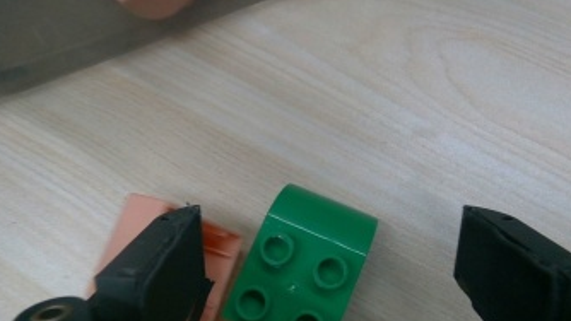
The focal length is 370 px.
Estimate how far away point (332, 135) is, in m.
0.137
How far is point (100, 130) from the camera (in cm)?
14.4
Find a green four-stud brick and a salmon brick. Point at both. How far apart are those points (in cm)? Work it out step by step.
Green four-stud brick: at (303, 274), depth ~ 10.5 cm
Salmon brick: at (134, 219), depth ~ 9.9 cm
Gap in the image plane ~ 4.8 cm
Depth gap = 10.5 - 9.9 = 0.6 cm
Total distance = sqrt(gap in the image plane**2 + depth gap**2) = sqrt(4.8**2 + 0.6**2) = 4.8 cm
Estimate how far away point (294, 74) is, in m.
0.144
